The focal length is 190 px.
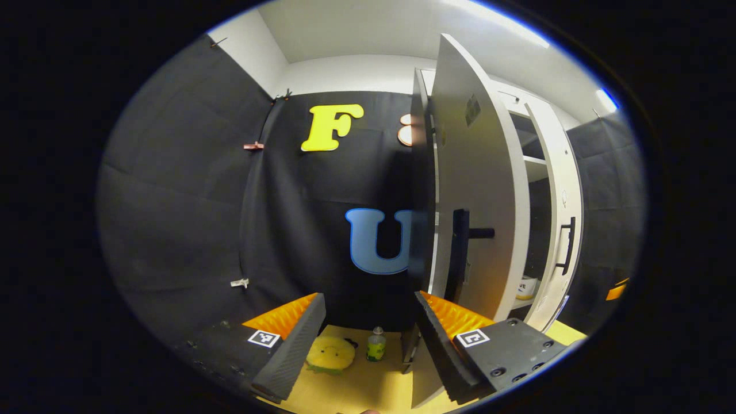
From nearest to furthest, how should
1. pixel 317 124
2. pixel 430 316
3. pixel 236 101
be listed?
pixel 430 316
pixel 236 101
pixel 317 124

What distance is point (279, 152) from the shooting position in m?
0.784

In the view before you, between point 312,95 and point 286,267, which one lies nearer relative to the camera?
point 286,267

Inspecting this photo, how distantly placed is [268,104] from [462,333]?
118.4 cm

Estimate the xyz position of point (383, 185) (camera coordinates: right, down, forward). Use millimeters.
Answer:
(69, -107, 749)

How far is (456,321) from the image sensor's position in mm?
83

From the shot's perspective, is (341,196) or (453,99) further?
(341,196)

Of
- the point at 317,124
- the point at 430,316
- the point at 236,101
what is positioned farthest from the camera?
the point at 317,124

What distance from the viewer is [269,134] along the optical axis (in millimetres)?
788

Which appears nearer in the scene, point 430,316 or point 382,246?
point 430,316

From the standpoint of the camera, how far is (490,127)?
137mm

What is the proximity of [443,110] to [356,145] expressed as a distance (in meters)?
0.538

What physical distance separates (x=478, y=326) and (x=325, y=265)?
720 millimetres

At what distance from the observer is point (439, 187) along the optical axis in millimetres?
363

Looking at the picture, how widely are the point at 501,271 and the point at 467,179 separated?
0.477 feet

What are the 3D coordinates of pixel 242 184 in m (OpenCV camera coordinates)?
(-0.553, -0.119, 0.679)

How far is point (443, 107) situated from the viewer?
0.975 ft

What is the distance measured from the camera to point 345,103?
836 mm

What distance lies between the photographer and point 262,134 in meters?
0.770

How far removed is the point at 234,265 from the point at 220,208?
27.8 centimetres

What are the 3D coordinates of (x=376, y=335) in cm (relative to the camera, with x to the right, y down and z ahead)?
(3.4, 47.4, 46.6)

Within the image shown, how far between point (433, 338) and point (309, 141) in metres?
0.919

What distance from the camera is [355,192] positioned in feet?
2.478
